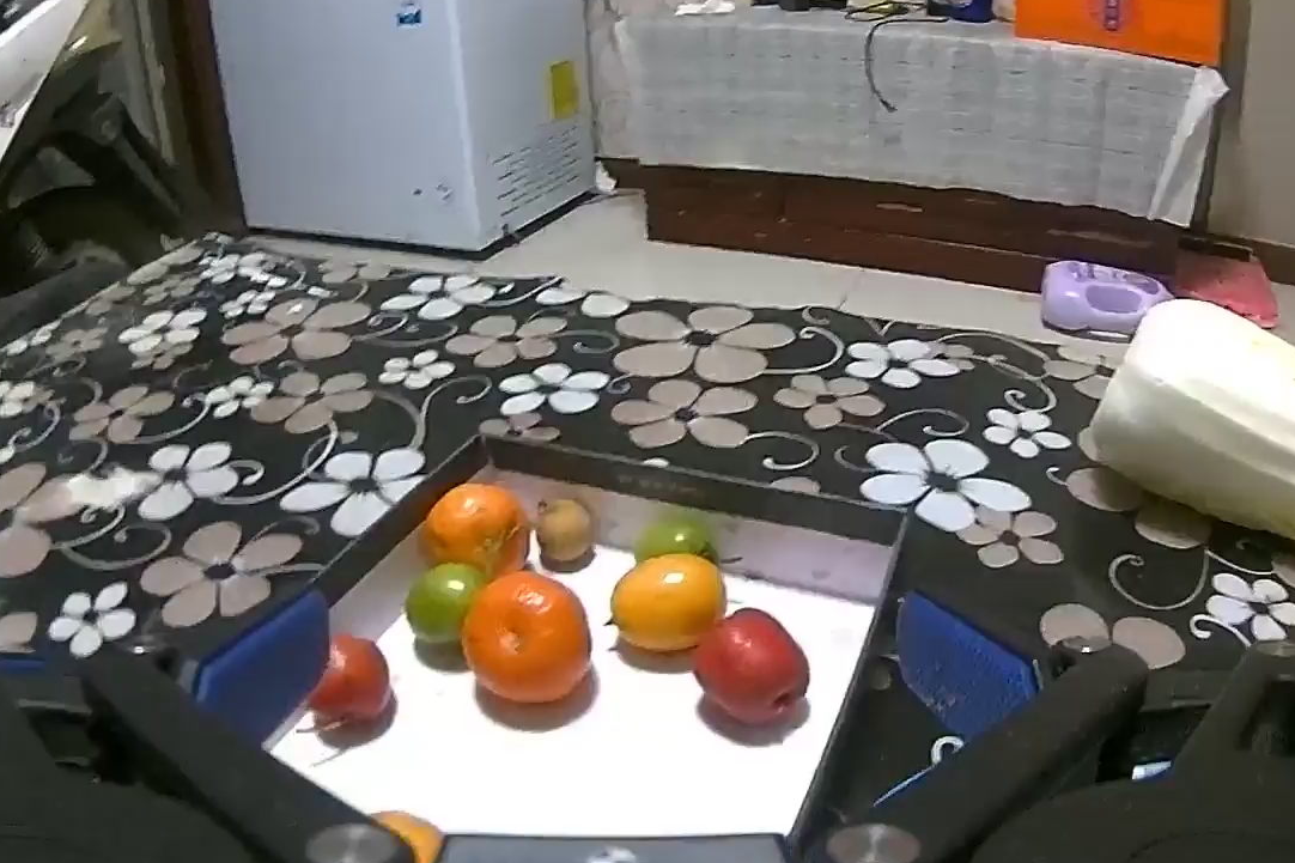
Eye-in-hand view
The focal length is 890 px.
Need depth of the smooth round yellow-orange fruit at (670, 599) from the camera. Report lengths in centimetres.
~28.1 cm

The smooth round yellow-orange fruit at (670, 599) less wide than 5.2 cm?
yep

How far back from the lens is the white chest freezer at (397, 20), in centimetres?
~177.2 cm

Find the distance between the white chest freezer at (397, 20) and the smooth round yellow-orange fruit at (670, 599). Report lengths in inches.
~70.0 in

